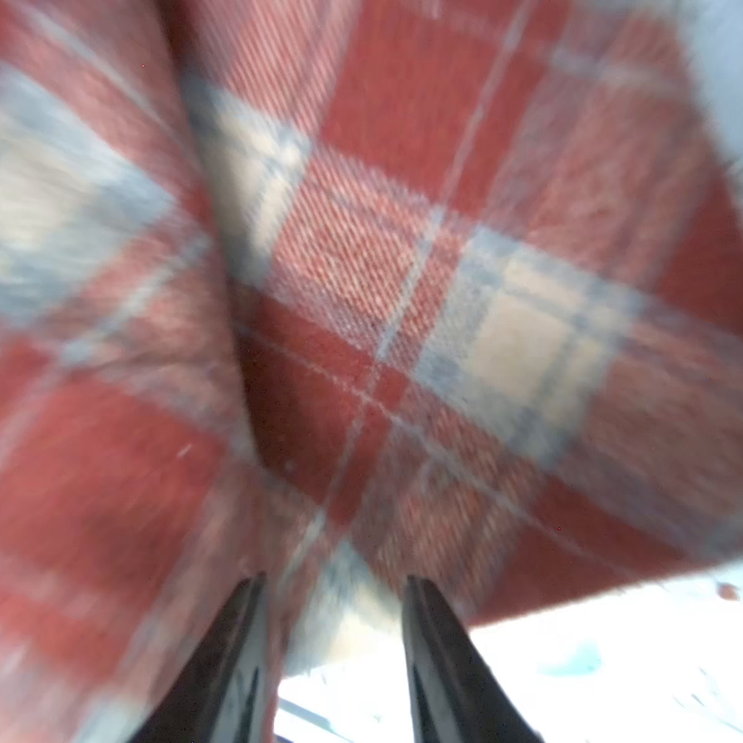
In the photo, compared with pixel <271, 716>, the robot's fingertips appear higher.
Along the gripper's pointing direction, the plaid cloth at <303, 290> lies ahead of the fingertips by 6 centimeters.
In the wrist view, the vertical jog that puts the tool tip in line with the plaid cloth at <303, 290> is 5 centimeters up.
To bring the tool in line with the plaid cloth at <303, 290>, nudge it left.
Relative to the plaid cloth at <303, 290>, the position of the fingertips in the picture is lower.
